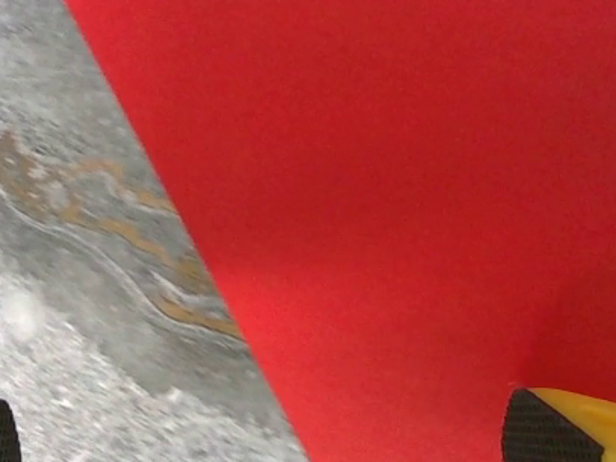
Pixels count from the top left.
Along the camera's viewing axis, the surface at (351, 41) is 4.1 in out.
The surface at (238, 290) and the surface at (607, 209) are 2.6 in apart.
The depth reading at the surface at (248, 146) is 4.3 in.
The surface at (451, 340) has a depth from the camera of 4.3 in.
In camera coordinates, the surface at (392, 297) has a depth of 4.3 in.
